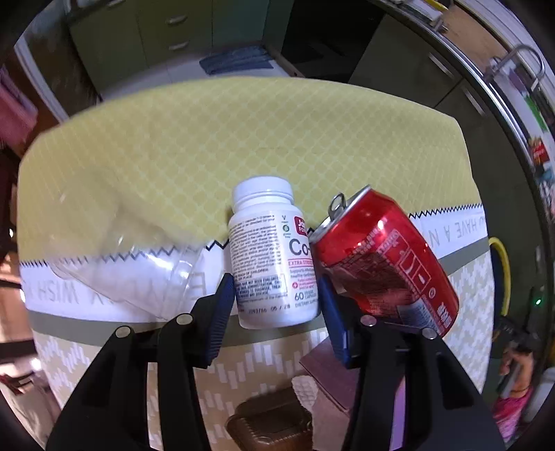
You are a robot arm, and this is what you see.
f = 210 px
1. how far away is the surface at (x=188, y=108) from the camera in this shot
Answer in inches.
5.8 inches.
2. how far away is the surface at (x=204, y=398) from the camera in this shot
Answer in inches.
4.3 inches.
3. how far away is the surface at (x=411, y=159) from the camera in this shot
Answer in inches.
7.4 inches.
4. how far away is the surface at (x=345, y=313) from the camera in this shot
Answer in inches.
3.3 inches.
